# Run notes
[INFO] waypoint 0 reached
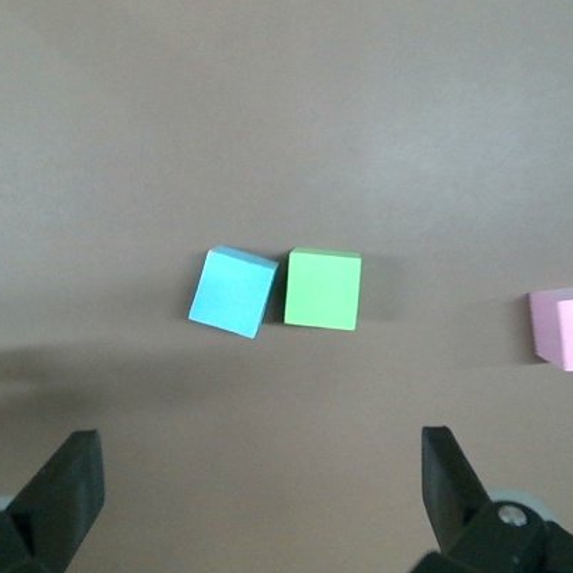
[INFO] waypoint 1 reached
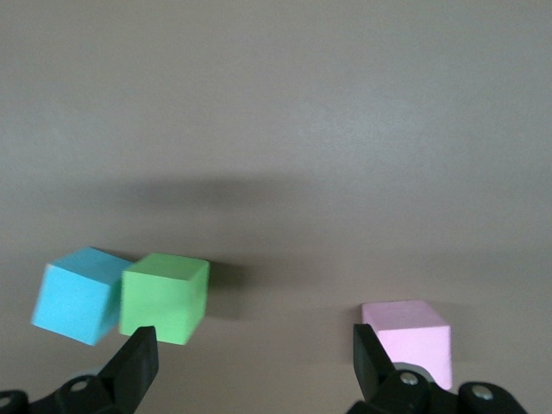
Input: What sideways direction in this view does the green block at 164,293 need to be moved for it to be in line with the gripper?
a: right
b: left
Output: a: right
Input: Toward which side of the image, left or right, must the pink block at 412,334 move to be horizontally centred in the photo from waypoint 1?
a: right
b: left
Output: b: left
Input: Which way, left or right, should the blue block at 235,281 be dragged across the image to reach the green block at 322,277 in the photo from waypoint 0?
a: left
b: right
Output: b: right
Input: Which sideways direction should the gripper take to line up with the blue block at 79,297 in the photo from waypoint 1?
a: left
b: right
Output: a: left
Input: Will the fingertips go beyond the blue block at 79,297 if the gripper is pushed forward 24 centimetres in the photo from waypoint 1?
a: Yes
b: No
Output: a: Yes
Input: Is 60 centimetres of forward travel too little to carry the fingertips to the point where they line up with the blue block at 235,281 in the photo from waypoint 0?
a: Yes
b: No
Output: b: No
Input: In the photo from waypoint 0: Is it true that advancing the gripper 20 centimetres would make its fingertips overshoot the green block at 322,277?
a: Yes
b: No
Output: b: No
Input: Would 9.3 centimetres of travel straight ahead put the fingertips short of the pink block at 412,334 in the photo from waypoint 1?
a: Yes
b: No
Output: a: Yes
